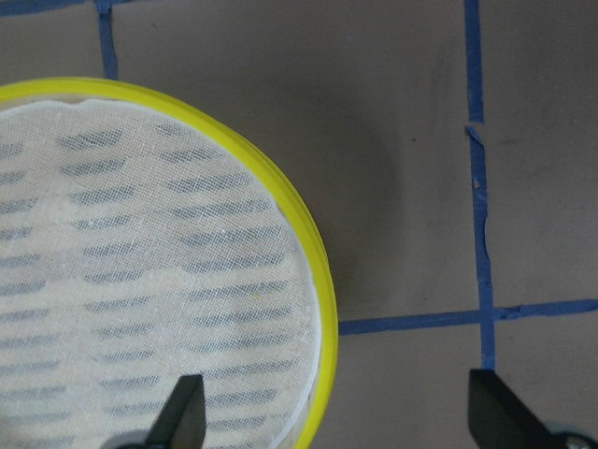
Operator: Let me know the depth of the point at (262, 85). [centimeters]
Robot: About 29.1 cm
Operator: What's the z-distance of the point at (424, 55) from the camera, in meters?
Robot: About 0.288 m
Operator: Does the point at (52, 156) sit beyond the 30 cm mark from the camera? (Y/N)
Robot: N
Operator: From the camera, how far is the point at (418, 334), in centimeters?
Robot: About 31.1 cm
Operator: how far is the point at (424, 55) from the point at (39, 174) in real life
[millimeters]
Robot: About 239 mm
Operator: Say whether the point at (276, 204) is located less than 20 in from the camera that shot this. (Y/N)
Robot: Y
